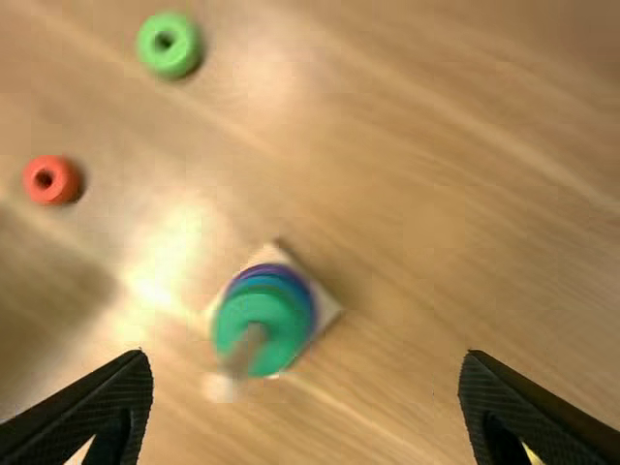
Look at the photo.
range to pixel (287, 35) (cm)	33
range to pixel (383, 182) (cm)	33
range to pixel (103, 348) (cm)	34
range to pixel (581, 163) (cm)	32
